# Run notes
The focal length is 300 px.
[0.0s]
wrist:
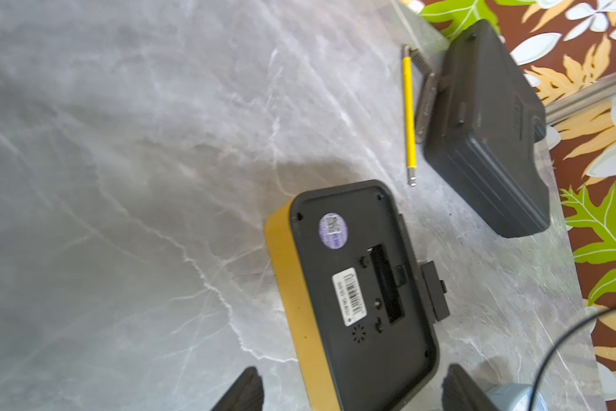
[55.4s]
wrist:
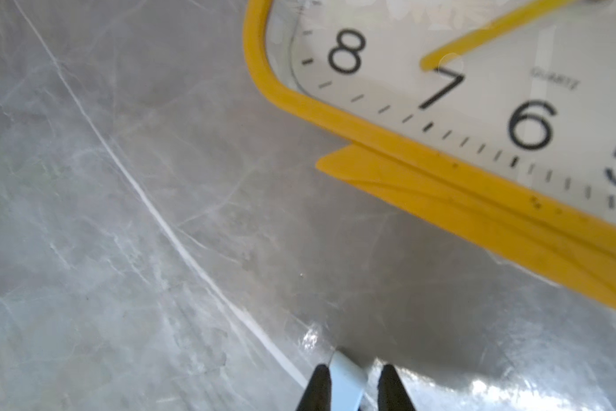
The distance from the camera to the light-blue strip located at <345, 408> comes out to 117 millimeters.
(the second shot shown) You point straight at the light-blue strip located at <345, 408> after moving 3 millimeters to the left and 28 millimeters down.
